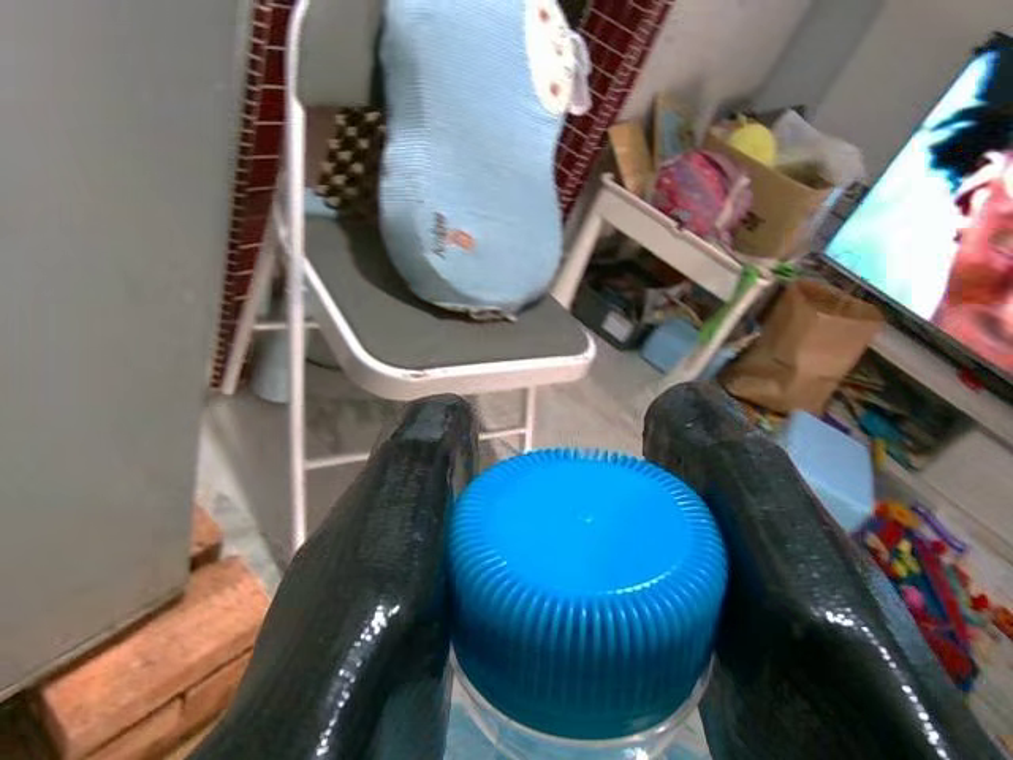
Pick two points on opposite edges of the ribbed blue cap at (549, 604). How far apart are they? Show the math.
Actual span: about 2.7 cm
Edges: (453, 602), (720, 610)
Span in pixels = sqrt((720 - 453)^2 + (610 - 602)^2) = 267 px
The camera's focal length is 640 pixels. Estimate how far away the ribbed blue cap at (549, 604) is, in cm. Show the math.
Distance = focal length * actual span / span in pixels = 640 * 2.7 / 267 = 6.5 cm
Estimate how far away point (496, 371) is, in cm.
82.0
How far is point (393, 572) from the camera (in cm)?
6.1
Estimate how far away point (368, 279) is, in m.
0.860
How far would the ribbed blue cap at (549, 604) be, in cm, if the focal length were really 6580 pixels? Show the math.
Distance = focal length * actual span / span in pixels = 6580 * 2.7 / 267 = 66.5 cm
